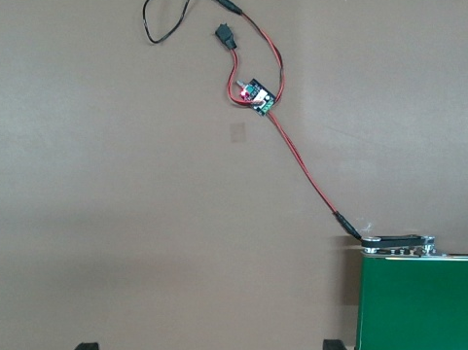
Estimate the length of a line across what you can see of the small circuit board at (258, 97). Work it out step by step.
Real size ≈ 5.2 cm
Edges: (245, 84), (269, 108)
Apparent size = √((269 - 245)² + (108 - 84)²) = 34 px
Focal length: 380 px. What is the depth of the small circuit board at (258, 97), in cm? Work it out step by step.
Depth = focal length · real size / apparent size = 380 · 5.2 / 34 = 58.1 cm
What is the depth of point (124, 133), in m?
0.588
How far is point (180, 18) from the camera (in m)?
0.569
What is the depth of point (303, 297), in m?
0.627
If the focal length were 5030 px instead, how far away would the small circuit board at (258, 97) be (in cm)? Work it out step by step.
Depth = focal length · real size / apparent size = 5030 · 5.2 / 34 = 769.3 cm
